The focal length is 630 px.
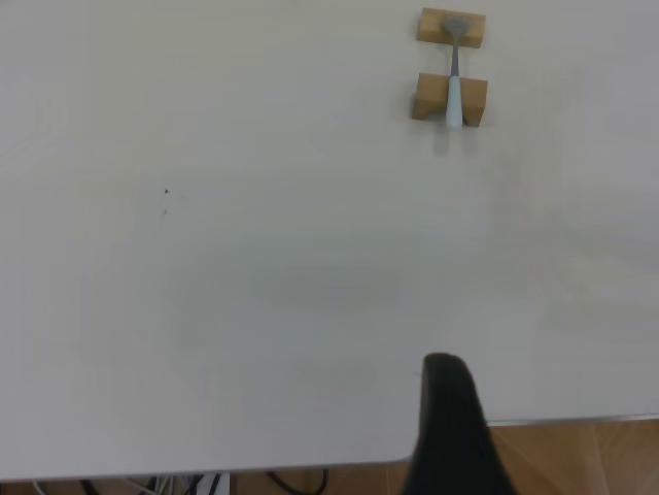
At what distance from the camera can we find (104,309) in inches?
19.46

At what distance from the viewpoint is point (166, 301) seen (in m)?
0.496

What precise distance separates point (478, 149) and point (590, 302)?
0.528 ft

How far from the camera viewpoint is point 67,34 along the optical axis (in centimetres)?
61.6

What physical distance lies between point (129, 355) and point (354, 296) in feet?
0.581

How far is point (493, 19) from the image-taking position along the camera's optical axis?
2.023 feet

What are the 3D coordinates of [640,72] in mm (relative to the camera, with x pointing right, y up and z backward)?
(280, 168, -585)

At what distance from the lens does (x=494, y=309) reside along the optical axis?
49.1 cm

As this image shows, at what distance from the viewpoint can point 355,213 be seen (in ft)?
1.733

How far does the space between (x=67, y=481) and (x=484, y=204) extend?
381 mm

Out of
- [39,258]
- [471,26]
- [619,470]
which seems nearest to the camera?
[39,258]

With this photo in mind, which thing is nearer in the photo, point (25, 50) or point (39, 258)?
point (39, 258)

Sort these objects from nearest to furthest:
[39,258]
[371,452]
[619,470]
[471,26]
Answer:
[371,452]
[39,258]
[471,26]
[619,470]

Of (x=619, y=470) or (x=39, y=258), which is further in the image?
(x=619, y=470)

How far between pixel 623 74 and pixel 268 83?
1.071 feet

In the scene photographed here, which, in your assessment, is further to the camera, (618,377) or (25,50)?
(25,50)

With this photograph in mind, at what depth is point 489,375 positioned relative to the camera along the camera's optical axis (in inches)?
18.51

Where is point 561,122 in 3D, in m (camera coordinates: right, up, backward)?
(0.200, 0.118, -0.564)

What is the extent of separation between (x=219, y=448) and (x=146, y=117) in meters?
0.302

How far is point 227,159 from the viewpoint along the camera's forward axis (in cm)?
55.2

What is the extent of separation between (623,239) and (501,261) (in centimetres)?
10.1

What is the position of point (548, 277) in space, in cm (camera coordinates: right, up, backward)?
(16.8, -1.8, -50.2)

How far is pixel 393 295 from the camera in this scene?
19.58 inches
